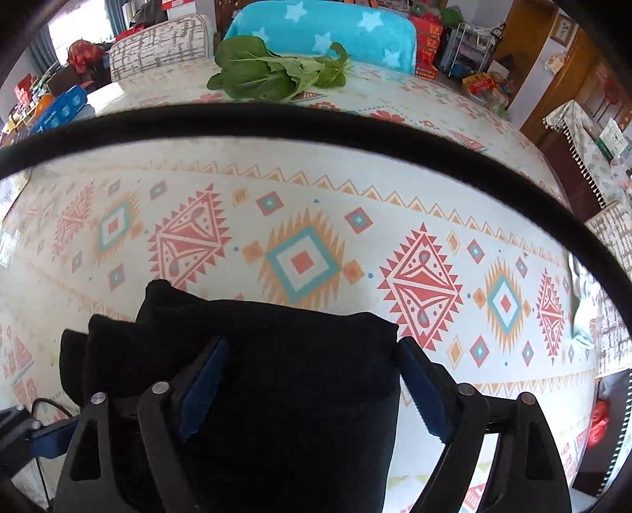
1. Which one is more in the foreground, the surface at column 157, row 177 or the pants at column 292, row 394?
the pants at column 292, row 394
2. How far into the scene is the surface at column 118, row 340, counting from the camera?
4.2 in
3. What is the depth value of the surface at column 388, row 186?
7.9 in
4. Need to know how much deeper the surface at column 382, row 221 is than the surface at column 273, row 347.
2.6 in
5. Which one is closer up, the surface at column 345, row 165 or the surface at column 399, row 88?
the surface at column 345, row 165
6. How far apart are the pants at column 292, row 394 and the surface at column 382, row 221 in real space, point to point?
5.7 in
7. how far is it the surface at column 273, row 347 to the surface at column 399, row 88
16.4 in
